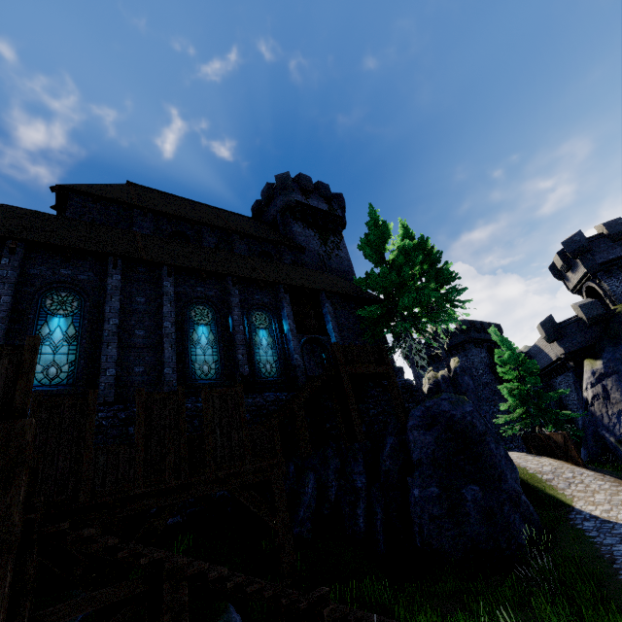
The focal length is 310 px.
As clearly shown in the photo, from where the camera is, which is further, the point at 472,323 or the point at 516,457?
the point at 472,323

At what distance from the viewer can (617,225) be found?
2589 cm

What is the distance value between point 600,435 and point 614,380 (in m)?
4.49

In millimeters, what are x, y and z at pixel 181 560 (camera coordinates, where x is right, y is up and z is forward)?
(-2166, -4161, 5191)

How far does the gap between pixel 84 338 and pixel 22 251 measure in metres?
3.79

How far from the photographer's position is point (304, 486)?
10.9 meters

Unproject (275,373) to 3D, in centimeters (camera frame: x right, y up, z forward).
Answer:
(-171, -302, 1497)

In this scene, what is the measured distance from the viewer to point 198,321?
45.9ft

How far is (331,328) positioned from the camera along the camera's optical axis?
18.0m

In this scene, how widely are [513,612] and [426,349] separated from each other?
132 feet

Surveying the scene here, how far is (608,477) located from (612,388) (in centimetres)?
838

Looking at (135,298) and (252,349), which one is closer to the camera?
(135,298)

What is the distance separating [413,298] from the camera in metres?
17.0

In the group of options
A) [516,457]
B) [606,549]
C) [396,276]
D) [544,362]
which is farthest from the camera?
[544,362]

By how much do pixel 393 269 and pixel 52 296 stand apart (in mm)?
15674

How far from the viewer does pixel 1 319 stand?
9672mm

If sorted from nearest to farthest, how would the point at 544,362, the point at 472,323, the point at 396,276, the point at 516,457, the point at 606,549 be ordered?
the point at 606,549 < the point at 396,276 < the point at 516,457 < the point at 544,362 < the point at 472,323

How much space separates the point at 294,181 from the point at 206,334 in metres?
19.7

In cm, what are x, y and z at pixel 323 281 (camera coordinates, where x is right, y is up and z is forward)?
(81, 198, 2078)

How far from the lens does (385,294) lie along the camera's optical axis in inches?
715

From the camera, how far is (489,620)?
7957 mm

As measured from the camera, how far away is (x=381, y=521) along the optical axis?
12.6 meters

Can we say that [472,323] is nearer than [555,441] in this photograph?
No
